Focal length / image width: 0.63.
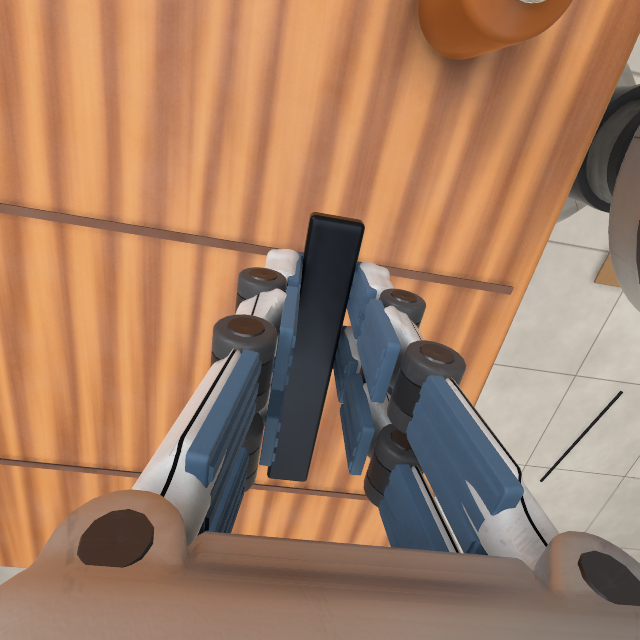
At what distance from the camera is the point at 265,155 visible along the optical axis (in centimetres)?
34.3

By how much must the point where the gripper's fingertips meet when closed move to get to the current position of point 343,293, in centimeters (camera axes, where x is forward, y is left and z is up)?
(0.6, -0.9, 1.6)

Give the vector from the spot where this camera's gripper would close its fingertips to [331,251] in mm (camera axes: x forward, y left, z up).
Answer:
(-2, -4, 30)

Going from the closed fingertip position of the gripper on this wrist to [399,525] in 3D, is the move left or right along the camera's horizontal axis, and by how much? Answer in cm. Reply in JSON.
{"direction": "right", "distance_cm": 1.9}

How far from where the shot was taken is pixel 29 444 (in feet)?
1.57

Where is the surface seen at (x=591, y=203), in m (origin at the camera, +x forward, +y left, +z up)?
(0.575, -0.382, 0.164)

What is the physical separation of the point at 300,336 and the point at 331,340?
0.49 inches

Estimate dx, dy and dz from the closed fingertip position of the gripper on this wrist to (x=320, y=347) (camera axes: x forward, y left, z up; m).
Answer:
(0.017, 0.000, -0.005)

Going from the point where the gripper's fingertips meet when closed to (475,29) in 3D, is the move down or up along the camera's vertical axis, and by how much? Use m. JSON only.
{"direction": "up", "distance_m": 0.170}

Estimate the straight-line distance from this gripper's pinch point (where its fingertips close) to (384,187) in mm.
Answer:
248

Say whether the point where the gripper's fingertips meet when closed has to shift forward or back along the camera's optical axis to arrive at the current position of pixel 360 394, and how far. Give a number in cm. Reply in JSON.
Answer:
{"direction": "back", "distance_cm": 2.0}

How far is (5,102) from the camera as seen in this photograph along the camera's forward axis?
0.32 m

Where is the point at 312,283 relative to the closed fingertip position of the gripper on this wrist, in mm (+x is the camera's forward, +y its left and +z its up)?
(4, 3, 19)

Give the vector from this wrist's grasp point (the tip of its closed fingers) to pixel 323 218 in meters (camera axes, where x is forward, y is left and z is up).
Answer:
(-0.007, -0.001, 0.041)

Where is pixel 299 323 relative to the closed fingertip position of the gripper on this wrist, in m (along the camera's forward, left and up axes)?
(0.011, 0.008, 0.004)

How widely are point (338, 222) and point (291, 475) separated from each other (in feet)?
0.41

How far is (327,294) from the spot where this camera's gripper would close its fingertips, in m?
0.02

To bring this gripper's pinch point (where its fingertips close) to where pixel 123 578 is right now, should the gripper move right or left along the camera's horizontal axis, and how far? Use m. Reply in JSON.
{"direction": "left", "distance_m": 0.020}

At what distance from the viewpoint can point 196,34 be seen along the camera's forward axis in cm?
30.3
